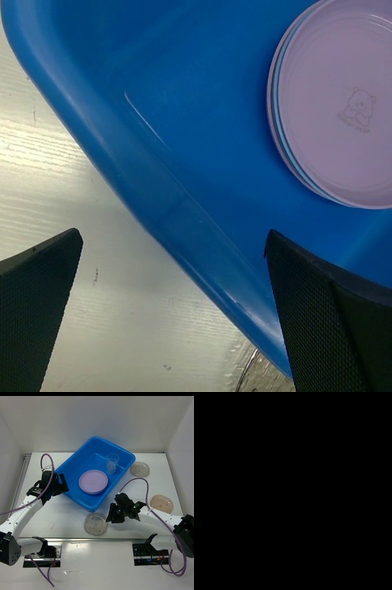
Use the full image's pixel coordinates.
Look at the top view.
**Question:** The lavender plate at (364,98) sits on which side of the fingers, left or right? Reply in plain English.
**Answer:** Should be right.

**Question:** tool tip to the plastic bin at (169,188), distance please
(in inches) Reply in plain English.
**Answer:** approx 0.9 inches

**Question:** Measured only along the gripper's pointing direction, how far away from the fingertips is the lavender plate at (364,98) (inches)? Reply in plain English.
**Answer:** Estimated 7.8 inches.

